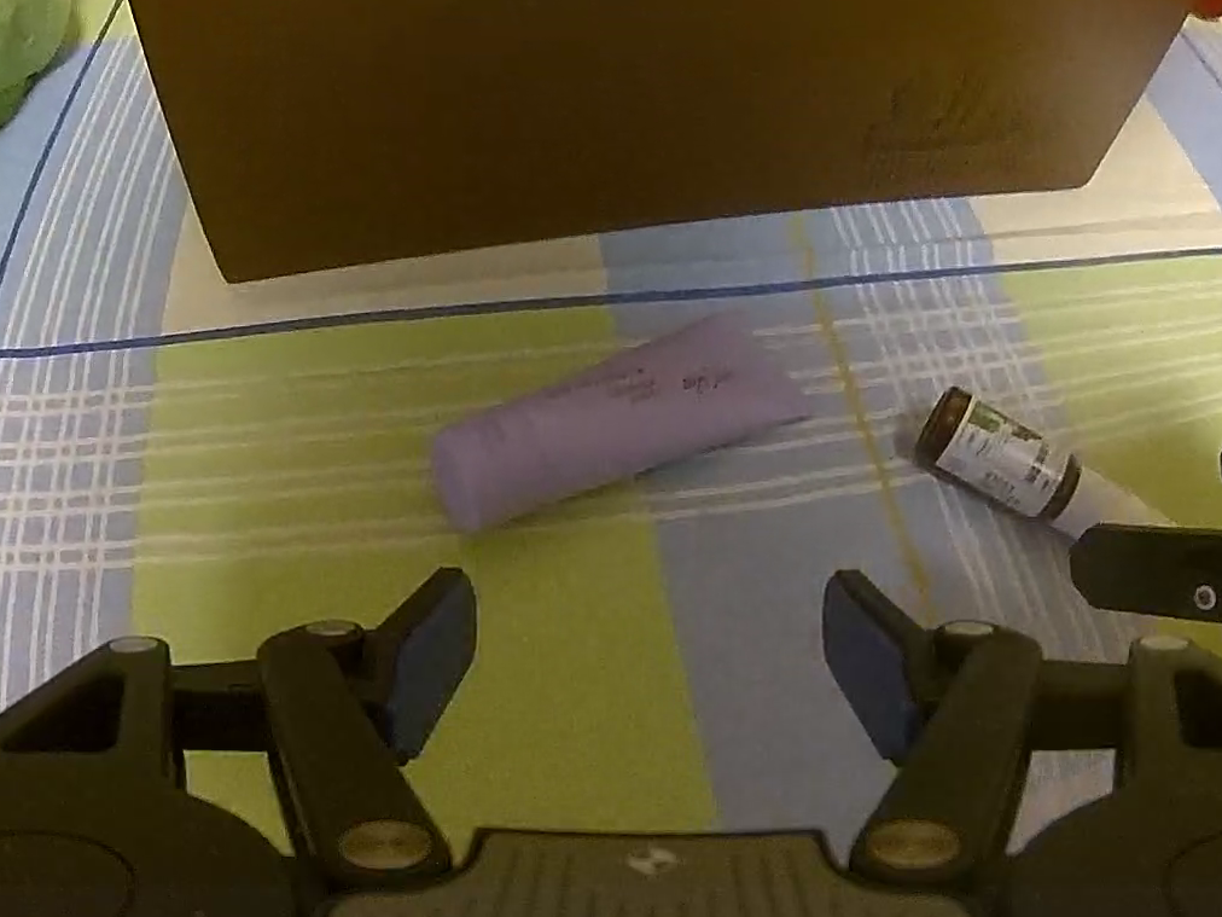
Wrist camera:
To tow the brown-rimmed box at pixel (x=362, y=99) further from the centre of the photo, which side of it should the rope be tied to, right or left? left
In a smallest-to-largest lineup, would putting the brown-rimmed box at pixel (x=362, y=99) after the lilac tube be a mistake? no
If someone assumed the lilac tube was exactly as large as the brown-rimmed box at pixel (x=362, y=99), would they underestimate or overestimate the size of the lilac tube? overestimate
